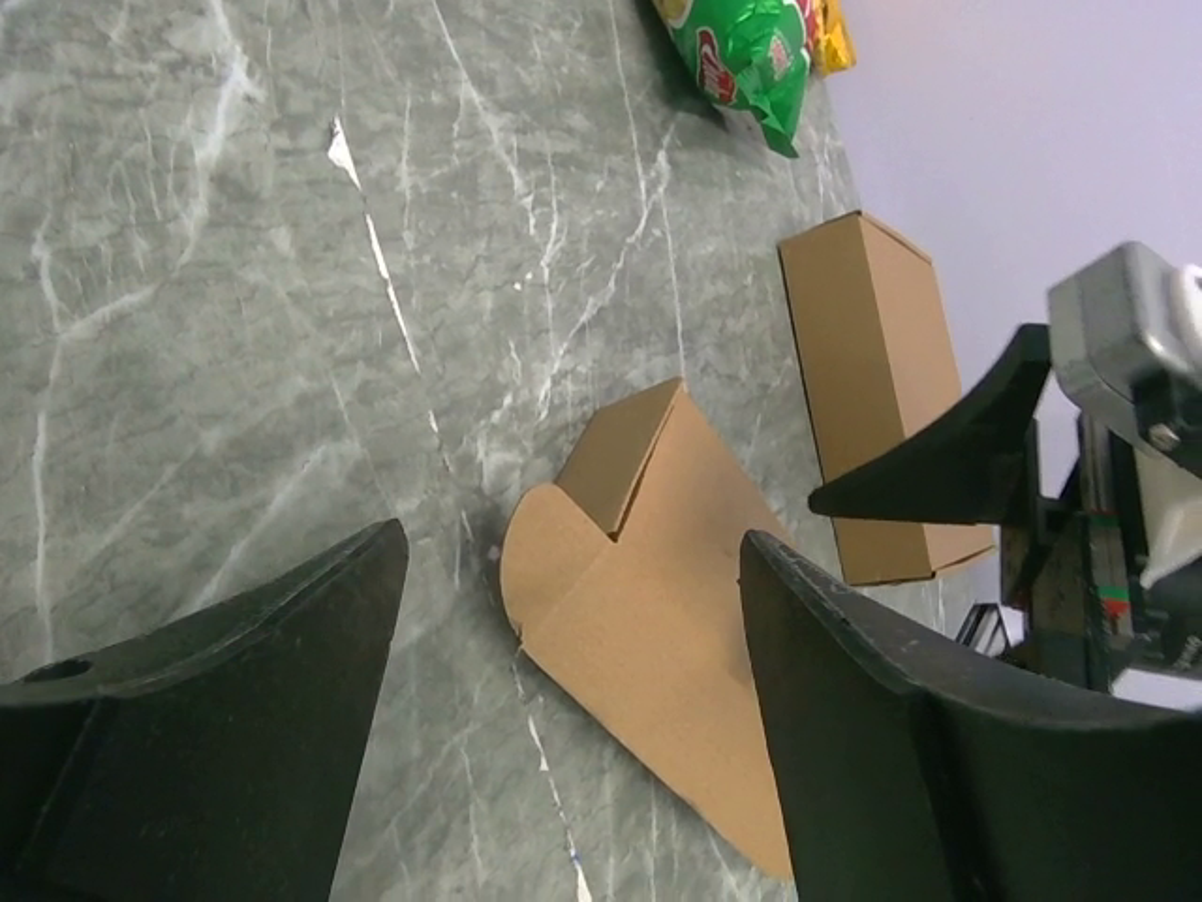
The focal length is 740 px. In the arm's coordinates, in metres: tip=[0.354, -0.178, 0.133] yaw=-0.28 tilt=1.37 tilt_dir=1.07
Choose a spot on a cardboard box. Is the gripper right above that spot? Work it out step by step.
Cardboard box: at (870, 327)
Spot straight below the gripper: (293, 610)
Offset right in the picture ≈ 0.344 m
Offset up in the picture ≈ 0.237 m
Picture right, in the arm's axes = (cos(yaw), sin(yaw)) = (cos(-0.28), sin(-0.28)) = (0.961, -0.276)
Picture up, in the arm's axes = (-sin(yaw), cos(yaw)) = (0.276, 0.961)
Move = offset right · picture right + offset up · picture up = 0.344 · (0.961, -0.276) + 0.237 · (0.276, 0.961) = (0.396, 0.133) m
Goal = tip + move = (0.354, -0.178) + (0.396, 0.133) = (0.750, -0.045) m
Distance to move = √(0.396² + 0.133²) = 0.418 m
Lined up (within 0.02 m)? 0.418 ≥ 0.02, so no
